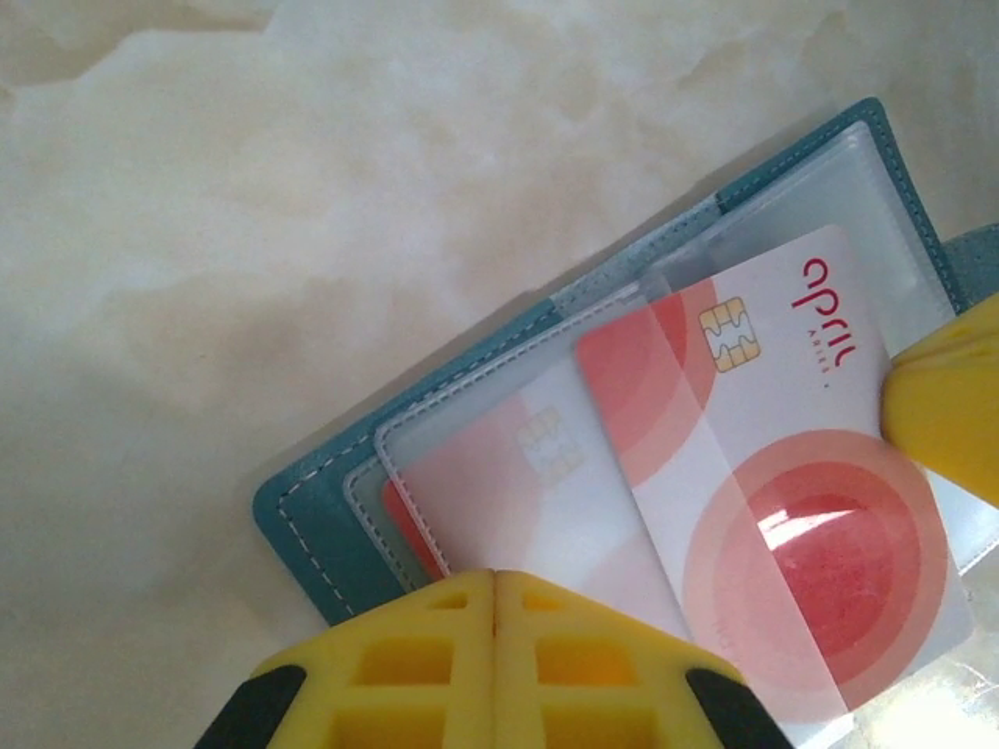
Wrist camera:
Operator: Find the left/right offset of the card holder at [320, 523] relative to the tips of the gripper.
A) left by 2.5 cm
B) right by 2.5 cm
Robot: A
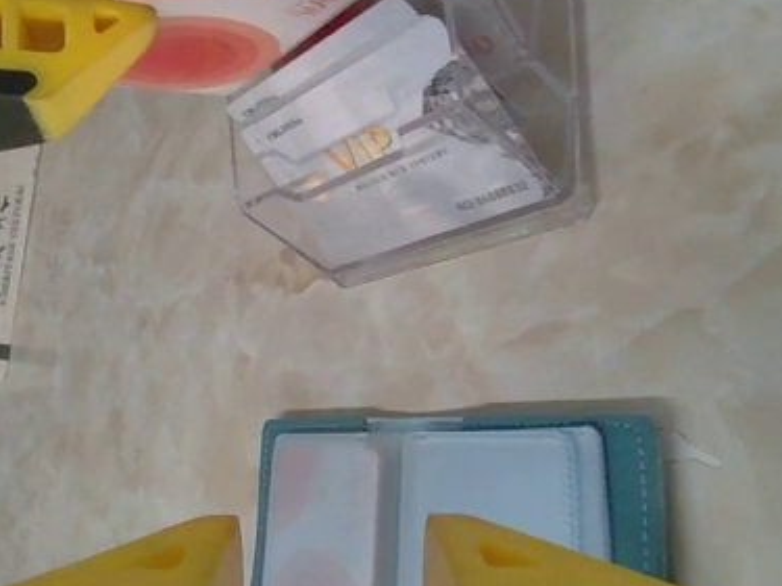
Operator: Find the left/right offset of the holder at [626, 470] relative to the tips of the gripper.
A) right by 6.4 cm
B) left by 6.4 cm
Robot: A
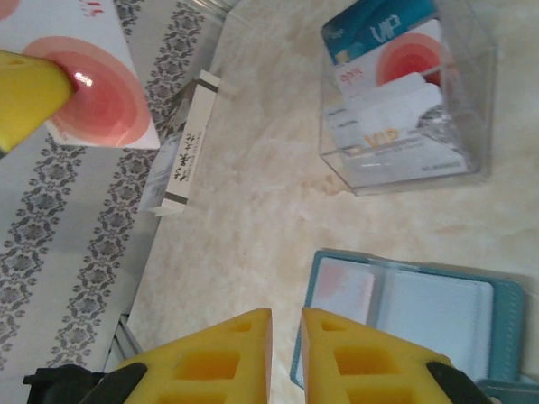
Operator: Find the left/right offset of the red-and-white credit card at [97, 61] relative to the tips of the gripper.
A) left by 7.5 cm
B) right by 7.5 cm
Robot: A
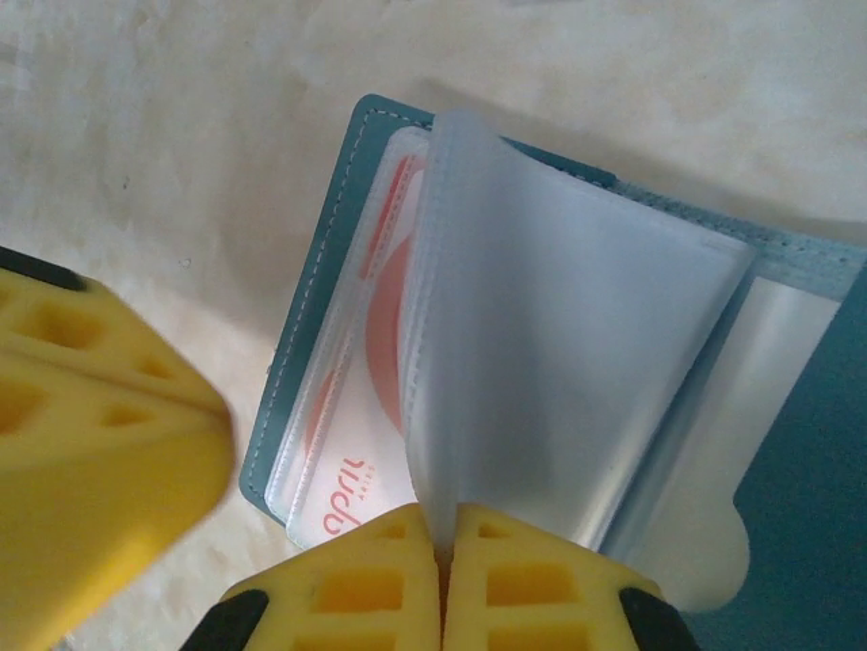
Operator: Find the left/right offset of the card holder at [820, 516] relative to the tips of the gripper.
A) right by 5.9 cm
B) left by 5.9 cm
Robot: A
